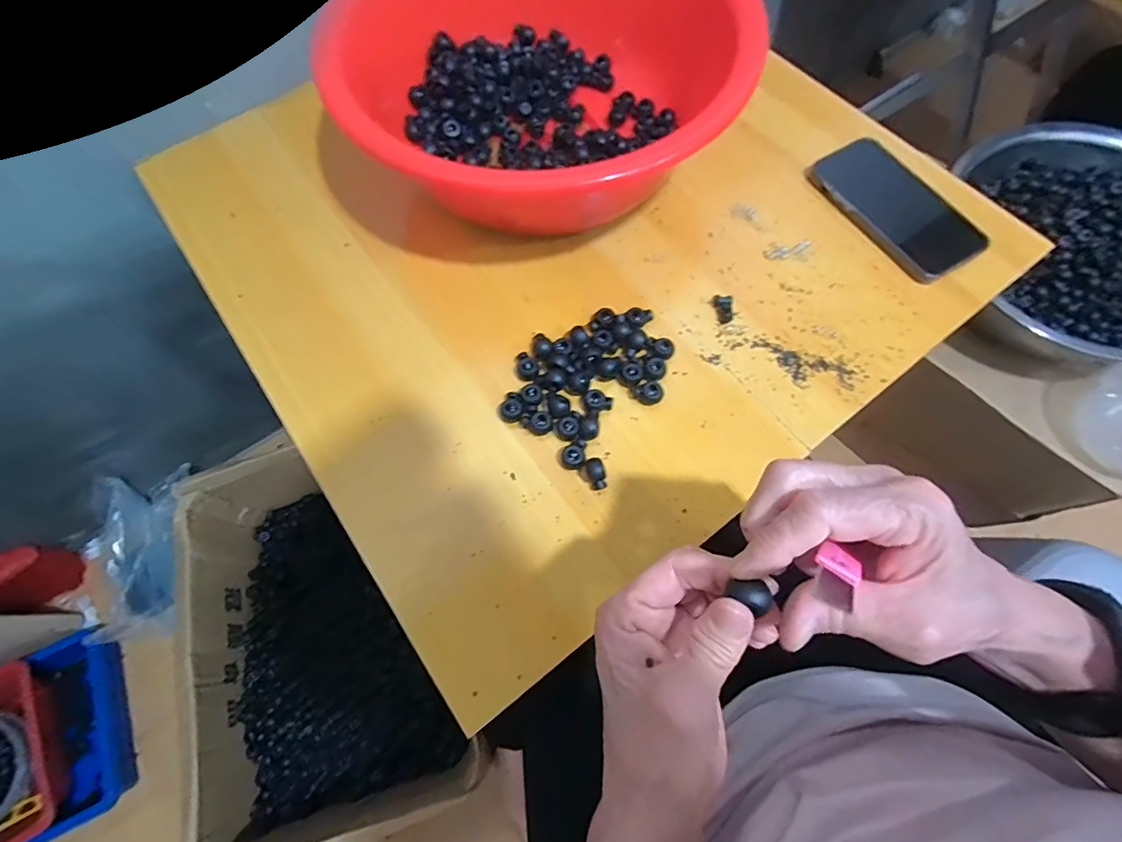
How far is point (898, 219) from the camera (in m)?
0.421
